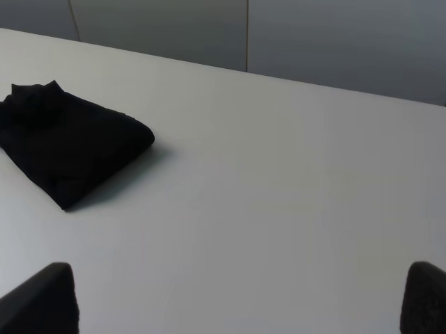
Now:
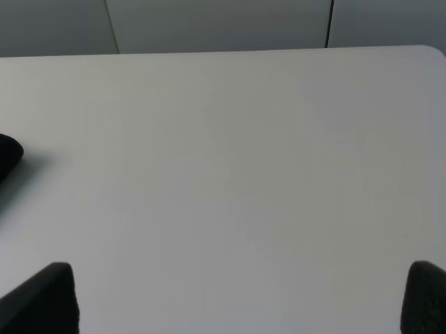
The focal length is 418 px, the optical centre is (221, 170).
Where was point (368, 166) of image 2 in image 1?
out of view
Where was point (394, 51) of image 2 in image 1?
out of view
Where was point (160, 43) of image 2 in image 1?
[283, 64]
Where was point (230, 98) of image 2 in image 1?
[336, 131]
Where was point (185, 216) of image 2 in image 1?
[269, 229]
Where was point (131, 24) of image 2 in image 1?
[262, 42]
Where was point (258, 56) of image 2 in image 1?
[373, 97]
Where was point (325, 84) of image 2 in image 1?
[434, 139]
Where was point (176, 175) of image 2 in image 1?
[270, 190]
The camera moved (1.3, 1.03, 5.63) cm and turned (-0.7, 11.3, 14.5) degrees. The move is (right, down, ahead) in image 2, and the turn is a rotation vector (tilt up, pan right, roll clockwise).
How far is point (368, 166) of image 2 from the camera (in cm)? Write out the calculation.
In image 1: out of view, so can't triangulate
Depth by eye ≈ 48.3 cm
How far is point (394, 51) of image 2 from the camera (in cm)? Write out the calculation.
In image 1: out of view, so can't triangulate
Depth by eye ≈ 63.2 cm
